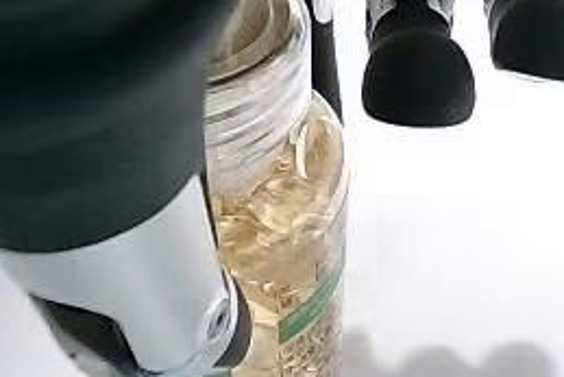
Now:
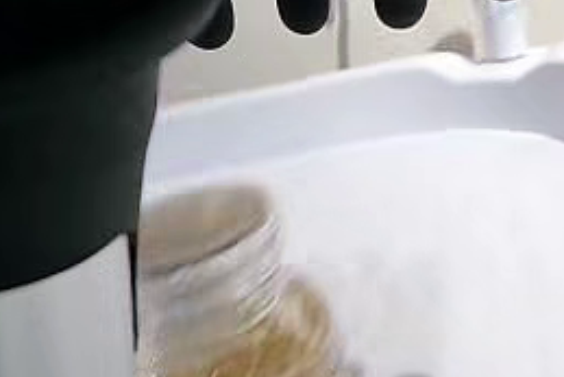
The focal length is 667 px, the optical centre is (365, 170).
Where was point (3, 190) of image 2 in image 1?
on the gripper
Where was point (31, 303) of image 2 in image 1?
on the gripper
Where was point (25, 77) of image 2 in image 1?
on the gripper
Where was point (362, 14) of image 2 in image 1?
out of view
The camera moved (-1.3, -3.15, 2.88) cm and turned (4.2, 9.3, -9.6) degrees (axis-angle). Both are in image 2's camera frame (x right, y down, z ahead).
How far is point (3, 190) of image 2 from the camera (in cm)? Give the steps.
In image 1: it moves with the camera, so can't triangulate
Depth ≈ 5.5 cm
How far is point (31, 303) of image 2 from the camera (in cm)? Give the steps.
In image 1: it moves with the camera, so can't triangulate
Depth ≈ 6.1 cm
